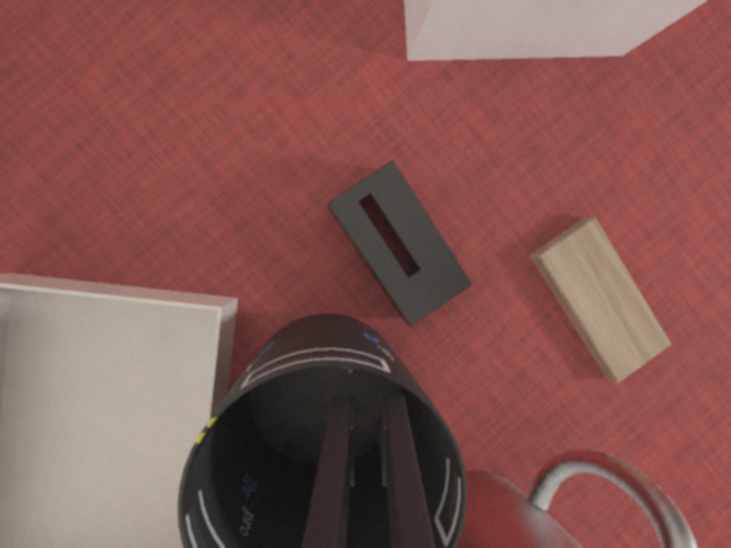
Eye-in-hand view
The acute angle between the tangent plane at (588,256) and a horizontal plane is 0 degrees.
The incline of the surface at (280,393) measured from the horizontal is 0 degrees.
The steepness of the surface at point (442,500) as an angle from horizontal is 90 degrees.
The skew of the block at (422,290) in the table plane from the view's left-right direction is 56 degrees.
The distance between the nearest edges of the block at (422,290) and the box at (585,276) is 4.0 centimeters.
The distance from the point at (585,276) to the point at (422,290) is 8.7 centimeters.
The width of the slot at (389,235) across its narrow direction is 0.7 centimeters.
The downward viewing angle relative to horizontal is 83 degrees.
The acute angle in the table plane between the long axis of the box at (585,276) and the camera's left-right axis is 56 degrees.
